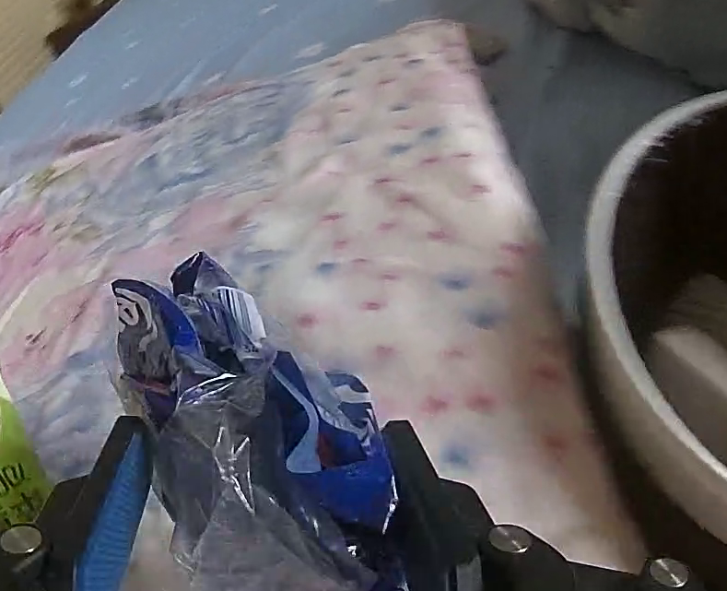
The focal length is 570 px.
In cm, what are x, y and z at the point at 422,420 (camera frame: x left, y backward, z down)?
(-2.0, -18.0, 4.0)

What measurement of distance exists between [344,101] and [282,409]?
0.295 meters

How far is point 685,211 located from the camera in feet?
0.770

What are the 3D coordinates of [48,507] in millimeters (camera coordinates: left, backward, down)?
(49, -77, 35)

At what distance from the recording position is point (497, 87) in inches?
17.37

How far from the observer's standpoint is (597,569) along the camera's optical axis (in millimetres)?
77

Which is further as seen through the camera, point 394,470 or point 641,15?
point 641,15

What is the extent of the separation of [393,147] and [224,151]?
0.411ft

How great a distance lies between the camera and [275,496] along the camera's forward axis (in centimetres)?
8.9

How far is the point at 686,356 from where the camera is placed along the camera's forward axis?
214 millimetres

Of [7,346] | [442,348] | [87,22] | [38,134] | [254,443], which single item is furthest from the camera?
[87,22]

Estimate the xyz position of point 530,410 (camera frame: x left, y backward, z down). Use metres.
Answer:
(-0.053, -0.170, 0.035)

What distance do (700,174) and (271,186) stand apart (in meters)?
0.224

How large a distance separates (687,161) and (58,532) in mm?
258

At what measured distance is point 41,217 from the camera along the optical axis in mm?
399

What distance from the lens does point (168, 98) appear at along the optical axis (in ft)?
2.358

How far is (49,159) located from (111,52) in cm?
56.6

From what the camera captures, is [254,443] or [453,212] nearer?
[254,443]

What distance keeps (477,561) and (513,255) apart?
159 millimetres

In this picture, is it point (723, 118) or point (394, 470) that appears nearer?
point (394, 470)

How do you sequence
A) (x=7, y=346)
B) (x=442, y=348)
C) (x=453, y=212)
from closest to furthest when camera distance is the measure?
1. (x=442, y=348)
2. (x=453, y=212)
3. (x=7, y=346)

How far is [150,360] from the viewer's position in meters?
0.107

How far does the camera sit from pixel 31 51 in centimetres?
192.4
